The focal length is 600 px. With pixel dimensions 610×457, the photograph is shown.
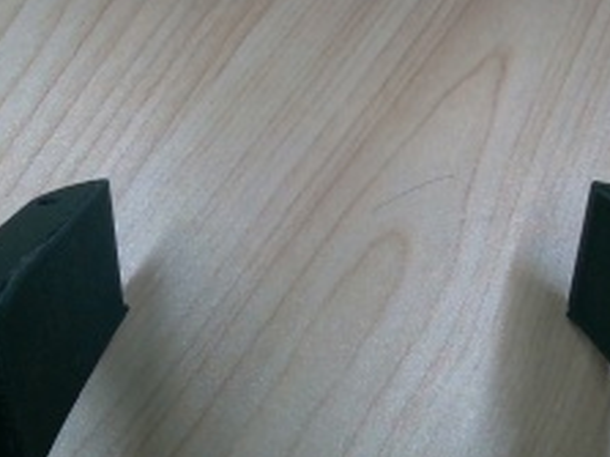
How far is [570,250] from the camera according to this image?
109 mm

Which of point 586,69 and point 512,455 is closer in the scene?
point 512,455

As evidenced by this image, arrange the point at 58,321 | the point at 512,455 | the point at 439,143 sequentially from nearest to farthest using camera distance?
the point at 58,321 → the point at 512,455 → the point at 439,143

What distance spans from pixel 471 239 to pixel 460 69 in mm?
40

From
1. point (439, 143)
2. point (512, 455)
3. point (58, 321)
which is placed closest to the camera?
point (58, 321)

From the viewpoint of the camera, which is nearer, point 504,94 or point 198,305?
point 198,305

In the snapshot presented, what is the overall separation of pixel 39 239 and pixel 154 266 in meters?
0.038

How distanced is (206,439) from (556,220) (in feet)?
0.241

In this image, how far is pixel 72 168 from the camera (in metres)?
0.114

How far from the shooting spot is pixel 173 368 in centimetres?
9.8

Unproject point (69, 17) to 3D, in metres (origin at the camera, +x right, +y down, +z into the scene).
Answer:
(-0.052, -0.047, 0.130)

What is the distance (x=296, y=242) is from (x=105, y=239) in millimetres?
36

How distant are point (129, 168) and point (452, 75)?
0.227 ft

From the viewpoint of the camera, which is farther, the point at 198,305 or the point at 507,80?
the point at 507,80

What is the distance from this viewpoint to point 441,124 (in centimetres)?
12.0

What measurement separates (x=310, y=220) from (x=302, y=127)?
21 mm

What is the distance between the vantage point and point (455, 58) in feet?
0.416

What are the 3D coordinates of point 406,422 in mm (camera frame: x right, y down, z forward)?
(16, 31, 95)

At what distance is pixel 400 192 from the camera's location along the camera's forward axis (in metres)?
0.113

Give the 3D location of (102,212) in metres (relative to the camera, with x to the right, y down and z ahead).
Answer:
(-0.028, -0.002, 0.083)

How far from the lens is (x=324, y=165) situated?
0.115m

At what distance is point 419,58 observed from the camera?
0.416ft

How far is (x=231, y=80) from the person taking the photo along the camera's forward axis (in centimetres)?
12.3
